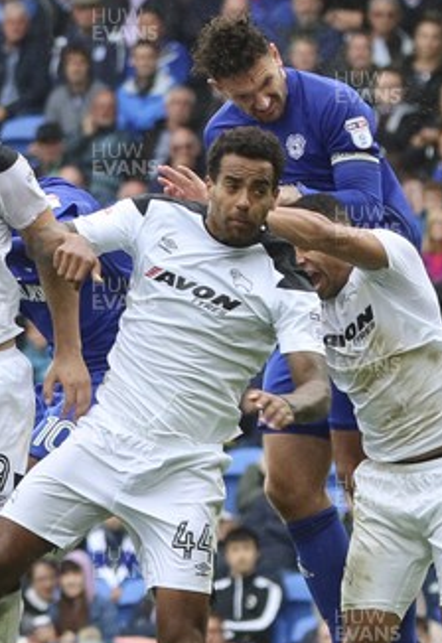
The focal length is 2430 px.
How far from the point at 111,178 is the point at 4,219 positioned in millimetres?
9337

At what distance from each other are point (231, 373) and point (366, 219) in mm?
1080

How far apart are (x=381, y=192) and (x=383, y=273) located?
893mm

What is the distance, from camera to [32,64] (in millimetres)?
21273

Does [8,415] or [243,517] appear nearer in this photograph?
[8,415]

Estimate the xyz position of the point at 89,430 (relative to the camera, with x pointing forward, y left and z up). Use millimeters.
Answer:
(10206, 552, -461)

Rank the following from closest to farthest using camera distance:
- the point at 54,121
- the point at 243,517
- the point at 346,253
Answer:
the point at 346,253
the point at 243,517
the point at 54,121

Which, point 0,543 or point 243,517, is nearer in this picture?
point 0,543

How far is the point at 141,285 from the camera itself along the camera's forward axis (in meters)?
10.3

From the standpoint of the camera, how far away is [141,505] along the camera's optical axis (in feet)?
33.1

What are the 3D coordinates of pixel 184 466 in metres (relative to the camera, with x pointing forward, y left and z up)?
(10.14, 0.15, -0.61)

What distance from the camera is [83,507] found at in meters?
10.1

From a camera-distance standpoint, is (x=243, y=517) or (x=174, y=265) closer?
(x=174, y=265)

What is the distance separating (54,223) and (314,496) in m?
1.88

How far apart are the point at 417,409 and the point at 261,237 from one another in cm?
103

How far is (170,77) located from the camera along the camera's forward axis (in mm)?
20249

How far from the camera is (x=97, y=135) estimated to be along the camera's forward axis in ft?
66.0

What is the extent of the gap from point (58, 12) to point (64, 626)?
6.54m

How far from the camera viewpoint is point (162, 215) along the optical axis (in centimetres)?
1019

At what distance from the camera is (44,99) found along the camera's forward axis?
69.7ft

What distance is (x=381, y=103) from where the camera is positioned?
62.6 ft

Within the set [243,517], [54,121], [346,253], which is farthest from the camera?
[54,121]

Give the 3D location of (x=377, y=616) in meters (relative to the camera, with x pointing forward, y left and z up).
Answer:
(10.47, -0.68, -1.27)
